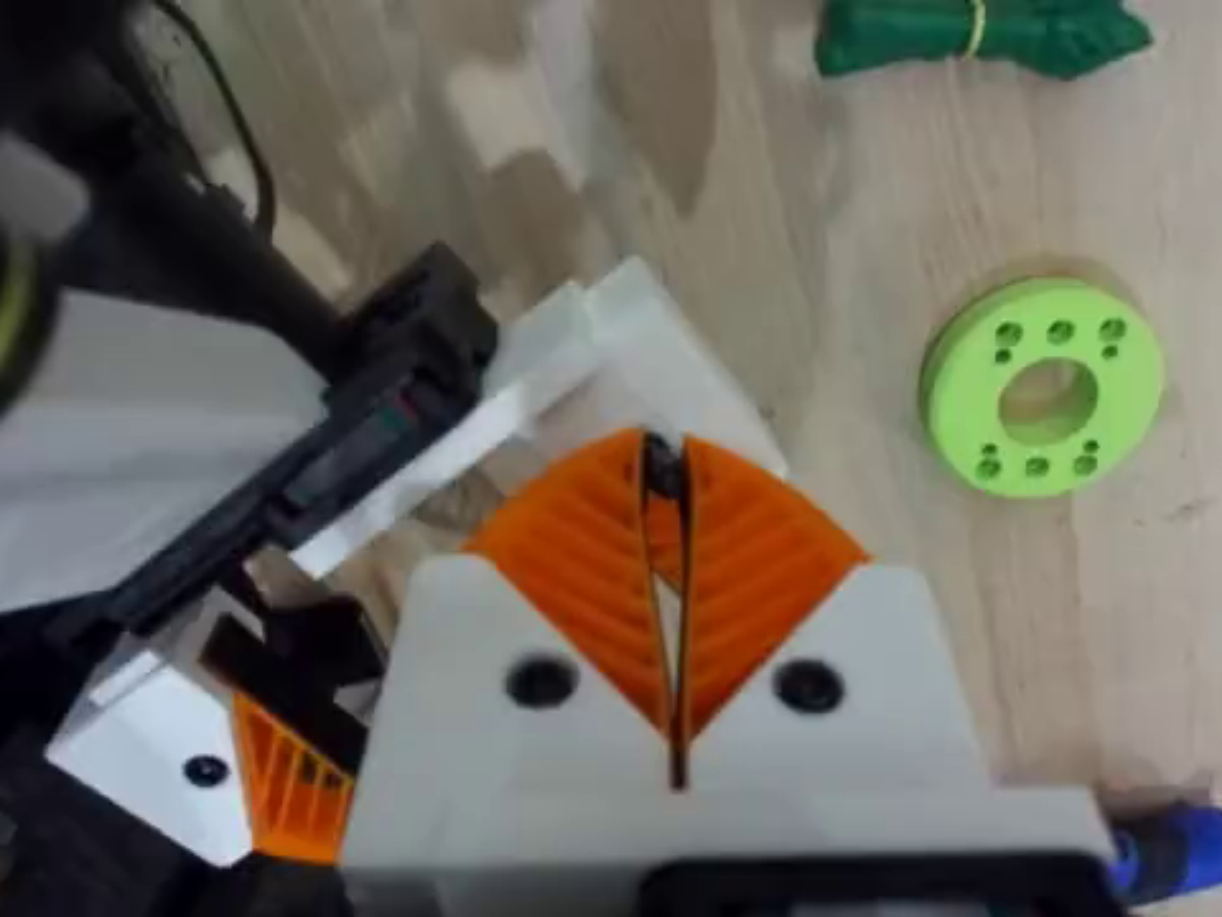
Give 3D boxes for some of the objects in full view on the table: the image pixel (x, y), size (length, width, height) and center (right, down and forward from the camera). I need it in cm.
- lime green plastic ring: [1113, 396], [9.0, 8.5, 2.2], [16.3, -2.9, 35.6] cm

